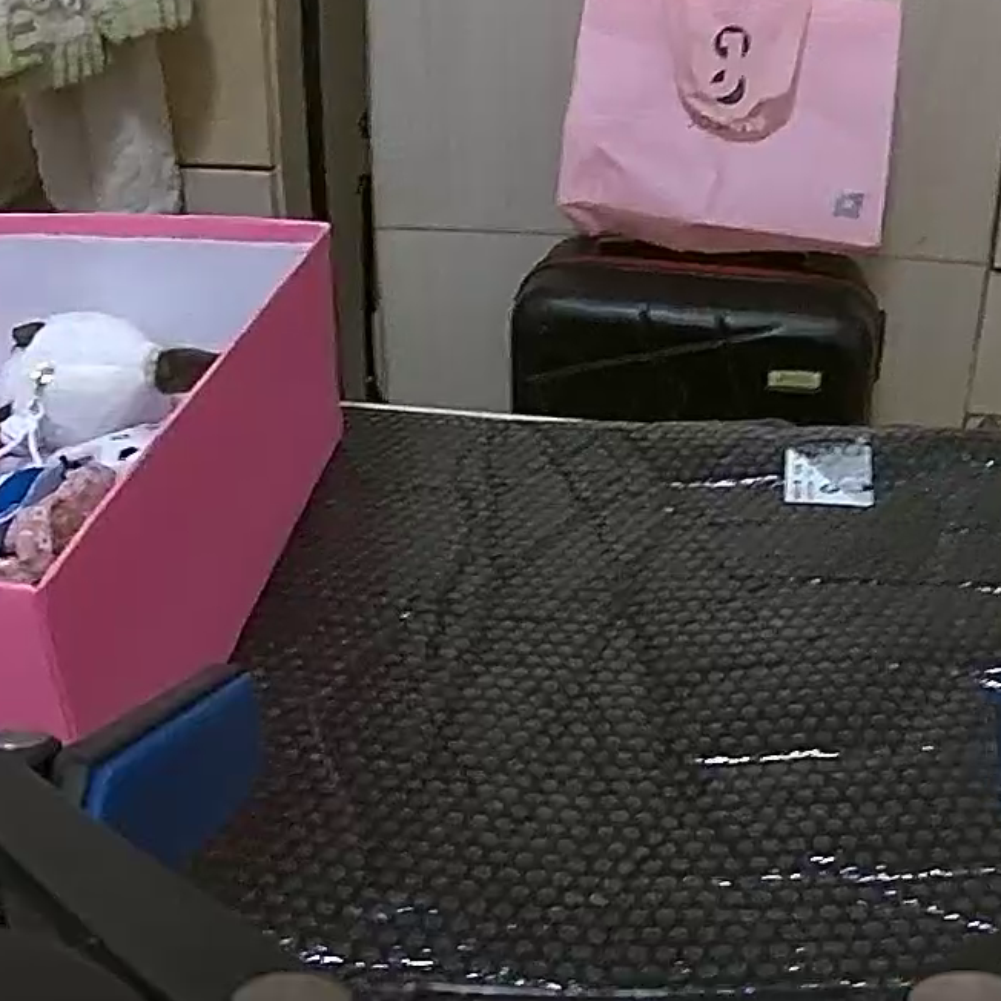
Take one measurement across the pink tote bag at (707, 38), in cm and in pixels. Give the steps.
Physical span ≈ 31.0 cm
Opposite edges: (581, 25), (897, 60)
Span in the image = √((897 − 581)² + (60 − 25)²) = 318 px
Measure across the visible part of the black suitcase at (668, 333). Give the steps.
Physical span ≈ 35.3 cm
Opposite edges: (512, 323), (881, 348)
Span in the image = √((881 − 512)² + (348 − 323)²) = 370 px
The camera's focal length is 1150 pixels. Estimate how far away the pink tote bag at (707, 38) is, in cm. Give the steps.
Depth = focal length × physical span ÷ span in the image = 1150 × 31.0 ÷ 318 = 112.1 cm
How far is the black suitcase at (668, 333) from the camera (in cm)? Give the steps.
Depth = focal length × physical span ÷ span in the image = 1150 × 35.3 ÷ 370 = 109.7 cm
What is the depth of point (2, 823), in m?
0.07
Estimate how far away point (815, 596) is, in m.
0.45
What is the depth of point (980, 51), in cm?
112.7
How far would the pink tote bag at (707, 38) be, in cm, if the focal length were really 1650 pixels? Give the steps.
Depth = focal length × physical span ÷ span in the image = 1650 × 31.0 ÷ 318 = 160.8 cm
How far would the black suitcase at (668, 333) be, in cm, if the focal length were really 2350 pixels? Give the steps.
Depth = focal length × physical span ÷ span in the image = 2350 × 35.3 ÷ 370 = 224.2 cm
